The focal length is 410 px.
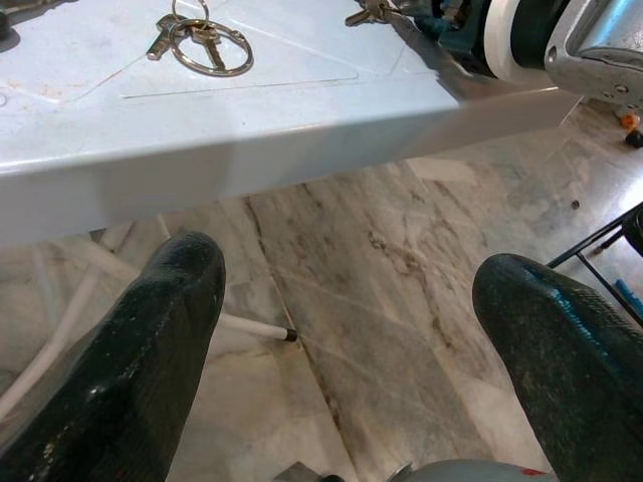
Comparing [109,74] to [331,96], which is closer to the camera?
[109,74]

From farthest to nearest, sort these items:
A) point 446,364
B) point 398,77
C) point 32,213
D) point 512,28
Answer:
point 446,364 > point 398,77 > point 512,28 > point 32,213

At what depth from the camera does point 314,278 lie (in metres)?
0.982

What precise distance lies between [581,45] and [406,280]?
0.906 metres

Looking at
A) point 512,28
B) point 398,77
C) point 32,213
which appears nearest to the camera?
point 32,213

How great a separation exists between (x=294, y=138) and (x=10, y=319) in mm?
890

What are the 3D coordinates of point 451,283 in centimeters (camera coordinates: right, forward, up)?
(34.1, 110.4, -11.2)

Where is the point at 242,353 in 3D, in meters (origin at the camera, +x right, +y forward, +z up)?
(-0.174, 0.852, -0.234)

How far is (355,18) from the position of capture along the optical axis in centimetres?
28.0

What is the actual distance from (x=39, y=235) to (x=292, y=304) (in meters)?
0.795

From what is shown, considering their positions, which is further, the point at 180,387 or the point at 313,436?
the point at 313,436

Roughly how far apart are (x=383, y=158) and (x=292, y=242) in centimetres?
80.3

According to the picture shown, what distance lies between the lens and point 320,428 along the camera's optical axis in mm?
821

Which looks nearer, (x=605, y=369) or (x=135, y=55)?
(x=605, y=369)

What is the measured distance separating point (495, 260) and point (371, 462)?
2.758ft

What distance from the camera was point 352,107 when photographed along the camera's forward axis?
0.684 ft

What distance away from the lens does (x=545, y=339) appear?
75 mm

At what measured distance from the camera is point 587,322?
0.067 m

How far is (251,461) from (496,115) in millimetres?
756

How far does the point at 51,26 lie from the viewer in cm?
18.8

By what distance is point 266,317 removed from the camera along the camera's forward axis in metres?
0.899

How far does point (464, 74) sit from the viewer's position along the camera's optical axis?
0.851 feet

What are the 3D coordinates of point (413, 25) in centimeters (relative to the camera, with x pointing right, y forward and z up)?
(6.3, 29.3, 15.7)
